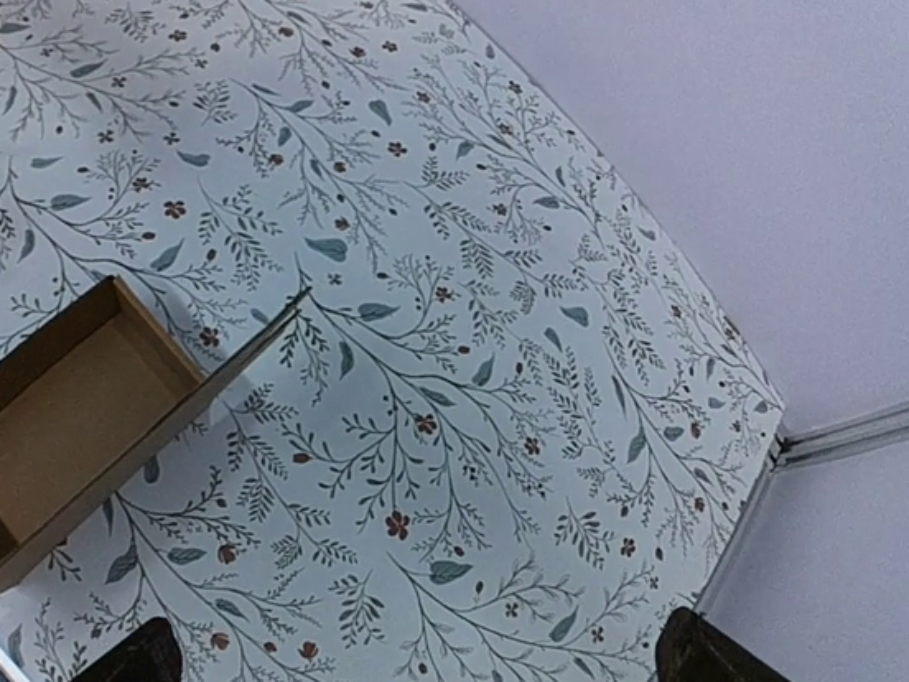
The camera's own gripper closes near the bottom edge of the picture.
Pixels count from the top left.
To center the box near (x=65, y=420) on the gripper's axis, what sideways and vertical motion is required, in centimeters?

22.1 cm to the left and 7.5 cm down.

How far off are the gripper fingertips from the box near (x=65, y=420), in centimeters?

31.1 cm.

